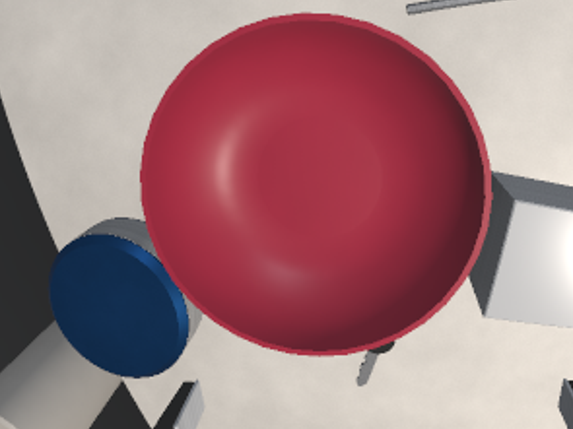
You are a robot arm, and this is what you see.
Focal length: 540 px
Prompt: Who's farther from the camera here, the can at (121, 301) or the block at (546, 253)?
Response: I think the can.

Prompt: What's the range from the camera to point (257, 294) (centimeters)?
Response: Around 26.8 centimeters.

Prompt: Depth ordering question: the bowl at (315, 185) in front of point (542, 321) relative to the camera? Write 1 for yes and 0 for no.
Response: 0

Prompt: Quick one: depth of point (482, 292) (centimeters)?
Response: Close to 22.5 centimeters.

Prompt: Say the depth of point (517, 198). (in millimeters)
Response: Estimated at 201 millimeters.

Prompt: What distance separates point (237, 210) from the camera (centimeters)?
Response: The camera is 27.2 centimeters from point (237, 210).

